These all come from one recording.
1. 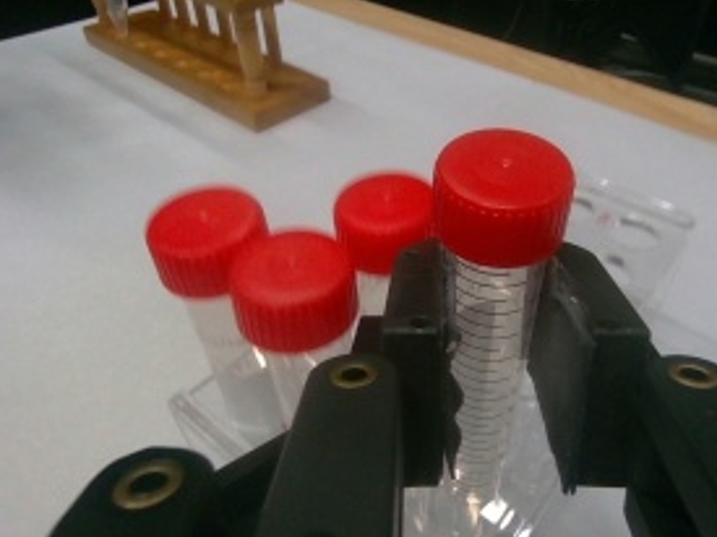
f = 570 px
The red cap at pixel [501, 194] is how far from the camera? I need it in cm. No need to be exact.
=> Approximately 7cm.
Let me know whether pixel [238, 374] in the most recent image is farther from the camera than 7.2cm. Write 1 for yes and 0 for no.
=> 1
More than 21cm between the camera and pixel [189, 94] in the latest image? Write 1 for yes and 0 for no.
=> 1
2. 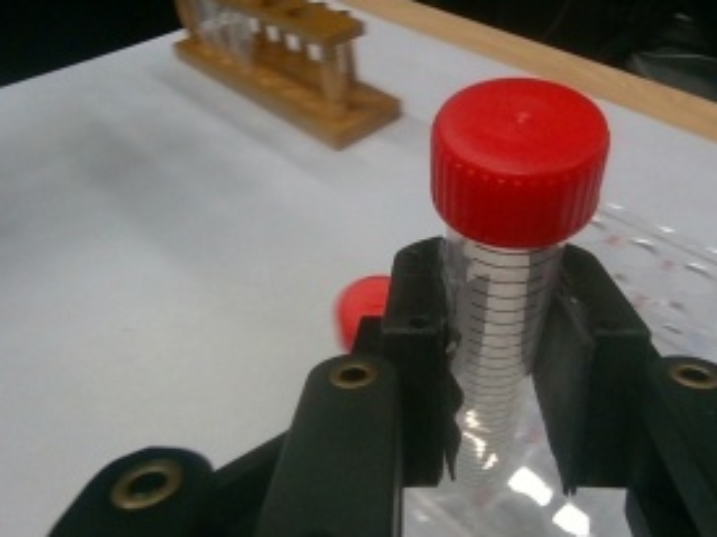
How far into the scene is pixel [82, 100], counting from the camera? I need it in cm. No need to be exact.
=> Its depth is about 51cm.
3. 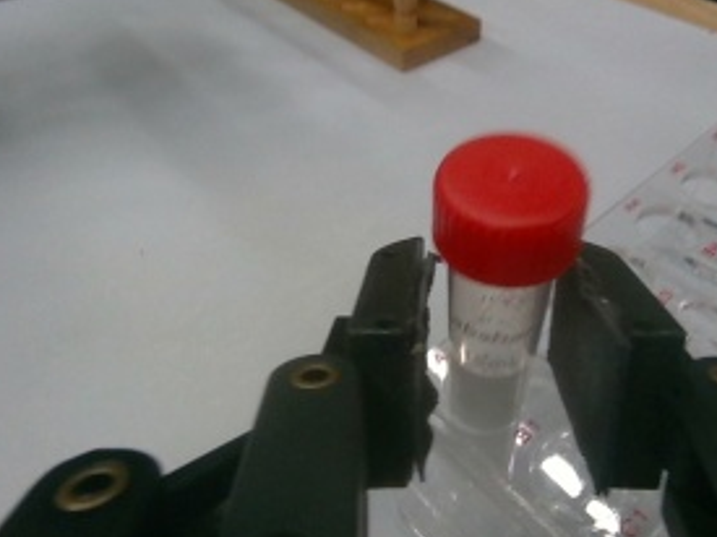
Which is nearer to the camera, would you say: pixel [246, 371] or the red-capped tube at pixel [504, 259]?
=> the red-capped tube at pixel [504, 259]
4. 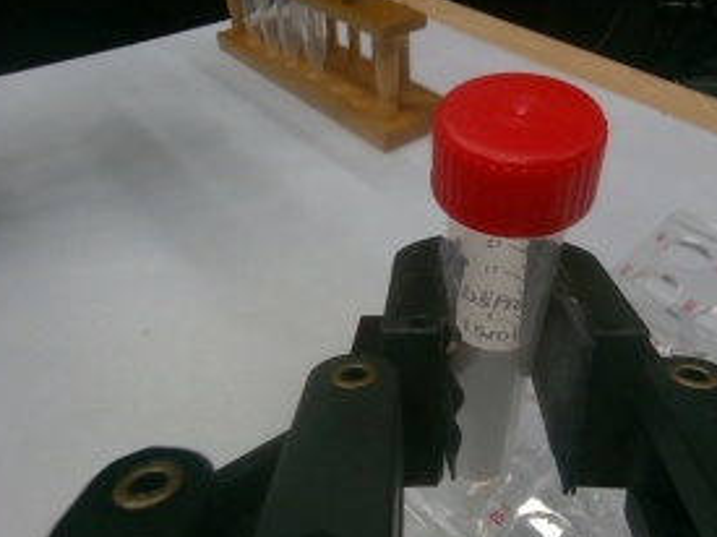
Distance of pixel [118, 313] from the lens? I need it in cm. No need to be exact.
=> 29cm or so.
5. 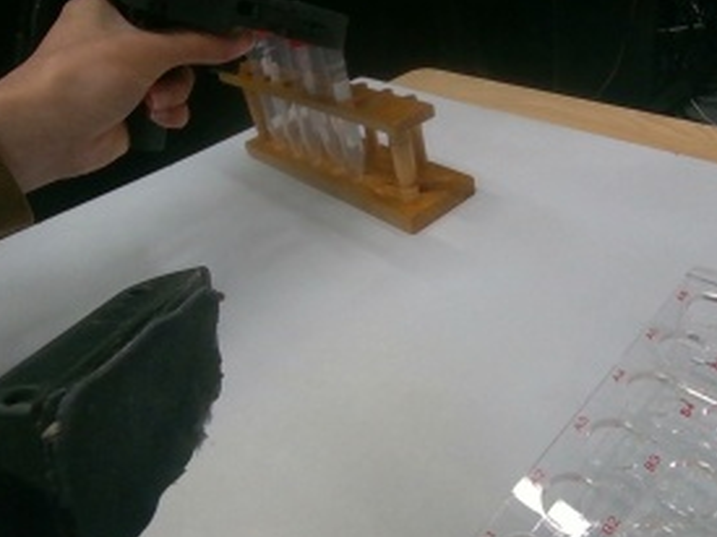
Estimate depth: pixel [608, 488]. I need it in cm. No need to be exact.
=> I'd say 16cm.
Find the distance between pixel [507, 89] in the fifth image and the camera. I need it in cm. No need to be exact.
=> It's roughly 62cm from the lens.
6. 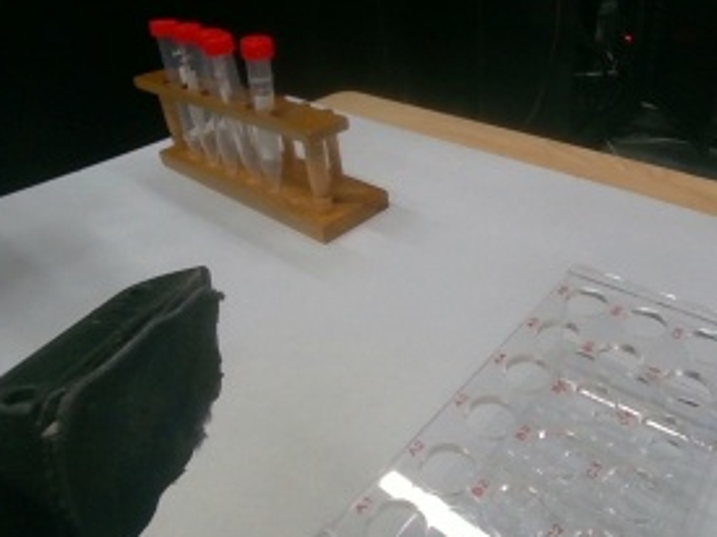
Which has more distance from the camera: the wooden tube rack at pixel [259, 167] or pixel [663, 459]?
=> That would be the wooden tube rack at pixel [259, 167].
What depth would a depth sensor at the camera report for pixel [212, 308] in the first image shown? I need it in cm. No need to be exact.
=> Its depth is about 11cm.
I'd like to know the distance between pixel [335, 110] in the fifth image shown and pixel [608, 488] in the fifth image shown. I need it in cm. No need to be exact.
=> Best guess: 31cm.
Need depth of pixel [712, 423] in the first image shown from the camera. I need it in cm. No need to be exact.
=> Its depth is about 6cm.
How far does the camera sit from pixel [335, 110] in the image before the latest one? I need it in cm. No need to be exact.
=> The depth is 40cm.
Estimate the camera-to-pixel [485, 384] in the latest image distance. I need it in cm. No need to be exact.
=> Maybe 20cm.
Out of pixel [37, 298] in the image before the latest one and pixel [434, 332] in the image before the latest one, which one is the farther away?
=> Pixel [37, 298] in the image before the latest one sits farther back.
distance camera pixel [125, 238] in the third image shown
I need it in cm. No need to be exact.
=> Roughly 27cm.
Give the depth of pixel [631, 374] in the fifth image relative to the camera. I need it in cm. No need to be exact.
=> Pixel [631, 374] in the fifth image sits about 18cm away.
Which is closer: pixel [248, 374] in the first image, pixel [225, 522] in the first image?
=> Pixel [225, 522] in the first image, it seems.
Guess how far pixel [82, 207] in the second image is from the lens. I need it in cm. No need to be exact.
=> About 40cm.
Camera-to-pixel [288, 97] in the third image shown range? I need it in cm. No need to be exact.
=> 34cm, roughly.
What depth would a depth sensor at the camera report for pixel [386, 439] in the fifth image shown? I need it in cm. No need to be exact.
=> It's roughly 27cm from the lens.
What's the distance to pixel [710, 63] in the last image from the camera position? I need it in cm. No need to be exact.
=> Looks like 142cm.
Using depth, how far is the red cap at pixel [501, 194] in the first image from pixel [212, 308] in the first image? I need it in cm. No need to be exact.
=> The distance is about 6cm.
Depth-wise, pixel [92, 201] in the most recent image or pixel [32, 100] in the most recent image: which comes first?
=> Pixel [92, 201] in the most recent image is closest.
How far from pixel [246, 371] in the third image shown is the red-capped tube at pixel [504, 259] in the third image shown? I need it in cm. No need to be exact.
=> Best guess: 16cm.
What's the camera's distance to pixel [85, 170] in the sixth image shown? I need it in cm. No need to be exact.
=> About 58cm.
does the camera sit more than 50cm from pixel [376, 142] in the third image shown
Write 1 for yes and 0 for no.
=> 0
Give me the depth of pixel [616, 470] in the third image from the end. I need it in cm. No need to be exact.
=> It's about 8cm away.
